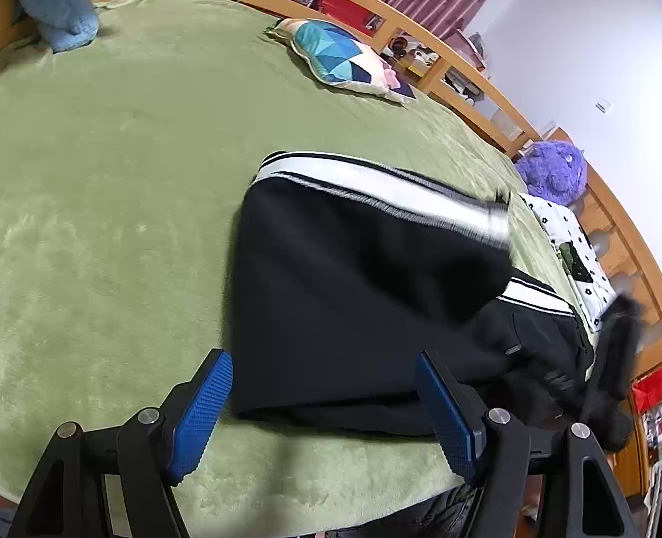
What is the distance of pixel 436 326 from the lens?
0.245m

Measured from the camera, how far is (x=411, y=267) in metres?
0.235

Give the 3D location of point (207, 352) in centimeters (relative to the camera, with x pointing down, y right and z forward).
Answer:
(5.4, -8.1, 18.4)

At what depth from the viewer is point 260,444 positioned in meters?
0.169

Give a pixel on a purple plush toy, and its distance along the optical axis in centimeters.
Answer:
(552, 172), 115.4 centimeters

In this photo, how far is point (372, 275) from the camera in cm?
23.7

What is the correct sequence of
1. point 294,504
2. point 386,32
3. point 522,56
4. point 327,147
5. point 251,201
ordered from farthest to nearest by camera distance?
1. point 522,56
2. point 386,32
3. point 327,147
4. point 251,201
5. point 294,504

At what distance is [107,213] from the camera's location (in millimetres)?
195

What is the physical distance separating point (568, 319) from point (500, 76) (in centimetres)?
214.7

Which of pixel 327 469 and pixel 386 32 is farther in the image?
pixel 386 32

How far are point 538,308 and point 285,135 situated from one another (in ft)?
1.651

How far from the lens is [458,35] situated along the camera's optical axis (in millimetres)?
1770

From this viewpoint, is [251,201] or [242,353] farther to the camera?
[251,201]

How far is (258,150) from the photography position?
1.106ft

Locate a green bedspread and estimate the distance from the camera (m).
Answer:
[78, 176], 0.193 m

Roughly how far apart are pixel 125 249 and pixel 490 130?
1.593 meters

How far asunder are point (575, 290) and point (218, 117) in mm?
1160

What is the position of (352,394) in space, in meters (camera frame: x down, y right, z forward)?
(0.080, 0.014, 0.185)

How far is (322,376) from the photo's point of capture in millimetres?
185
